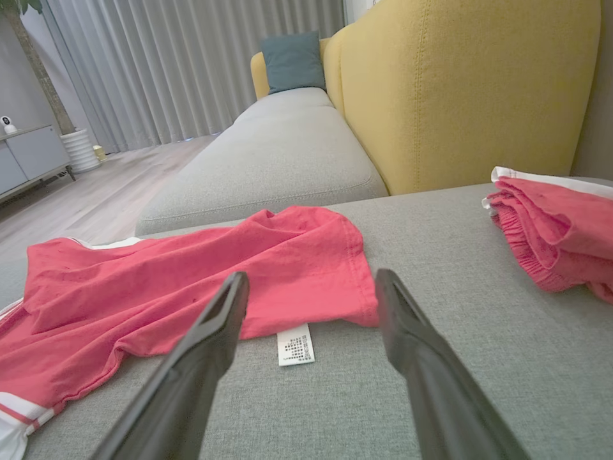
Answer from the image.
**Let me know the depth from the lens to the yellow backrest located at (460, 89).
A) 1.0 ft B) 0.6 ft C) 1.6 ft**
C) 1.6 ft

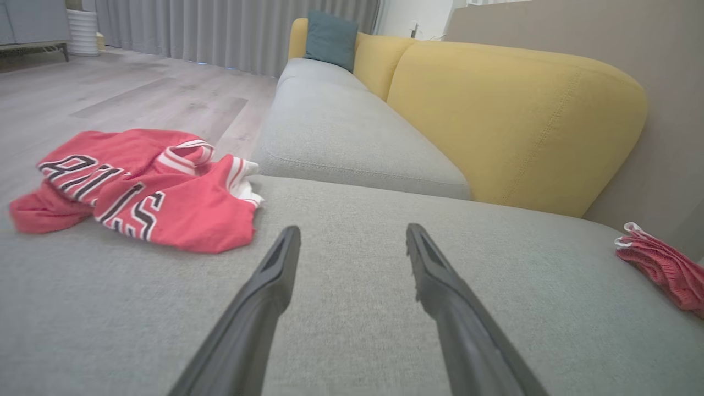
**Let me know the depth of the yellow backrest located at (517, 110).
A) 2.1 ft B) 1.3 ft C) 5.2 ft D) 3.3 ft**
A) 2.1 ft

